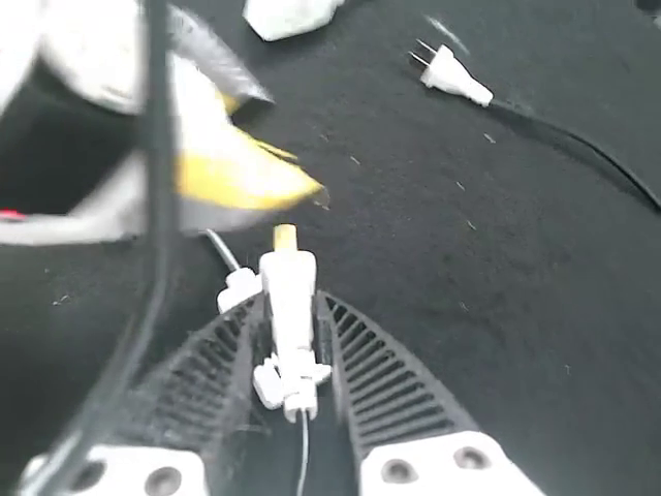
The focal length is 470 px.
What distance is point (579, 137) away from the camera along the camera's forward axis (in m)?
0.288

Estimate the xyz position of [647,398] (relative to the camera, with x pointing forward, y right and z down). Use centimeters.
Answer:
(22.8, 15.7, 7.6)

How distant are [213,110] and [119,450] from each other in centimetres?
7.4

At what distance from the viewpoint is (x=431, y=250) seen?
23.6cm

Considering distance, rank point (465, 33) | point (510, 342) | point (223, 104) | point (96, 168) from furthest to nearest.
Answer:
point (465, 33), point (510, 342), point (223, 104), point (96, 168)

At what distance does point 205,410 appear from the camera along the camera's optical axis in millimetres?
86

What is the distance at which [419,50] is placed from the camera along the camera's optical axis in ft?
0.952

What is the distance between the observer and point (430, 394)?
0.291ft

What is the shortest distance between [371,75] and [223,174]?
0.616ft

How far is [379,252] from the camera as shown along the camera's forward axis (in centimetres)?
23.0

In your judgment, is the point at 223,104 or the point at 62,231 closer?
the point at 62,231

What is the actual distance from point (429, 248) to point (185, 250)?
11.8 cm

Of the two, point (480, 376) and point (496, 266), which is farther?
point (496, 266)

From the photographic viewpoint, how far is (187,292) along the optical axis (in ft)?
0.668

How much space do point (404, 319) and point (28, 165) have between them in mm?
165

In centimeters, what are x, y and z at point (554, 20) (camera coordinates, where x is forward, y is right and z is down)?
(33.2, 16.2, -15.6)

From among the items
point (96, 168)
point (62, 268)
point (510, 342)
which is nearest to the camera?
point (96, 168)

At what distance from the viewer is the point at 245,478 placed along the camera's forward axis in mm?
180

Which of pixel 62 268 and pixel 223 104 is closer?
pixel 223 104

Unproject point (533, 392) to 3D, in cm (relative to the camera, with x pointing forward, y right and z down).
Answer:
(21.7, 9.6, 7.0)

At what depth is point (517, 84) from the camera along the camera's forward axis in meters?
0.297

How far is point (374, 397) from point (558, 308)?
18.5cm

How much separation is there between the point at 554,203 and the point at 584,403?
0.353ft
